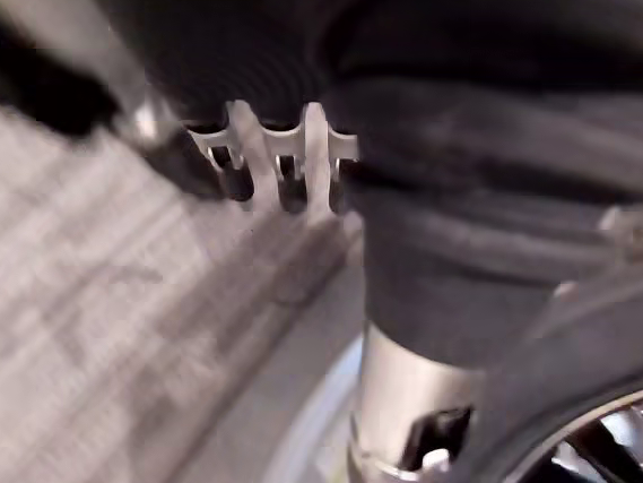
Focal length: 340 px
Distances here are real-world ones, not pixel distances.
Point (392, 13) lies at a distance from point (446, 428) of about 4 inches.
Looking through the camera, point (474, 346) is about 3 inches away.
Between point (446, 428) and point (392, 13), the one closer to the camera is point (392, 13).
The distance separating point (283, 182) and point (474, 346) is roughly 5 inches.
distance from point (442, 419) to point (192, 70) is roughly 4 inches
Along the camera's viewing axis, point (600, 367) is 4 inches out.
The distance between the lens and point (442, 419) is 4 inches.
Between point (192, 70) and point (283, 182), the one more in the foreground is point (192, 70).
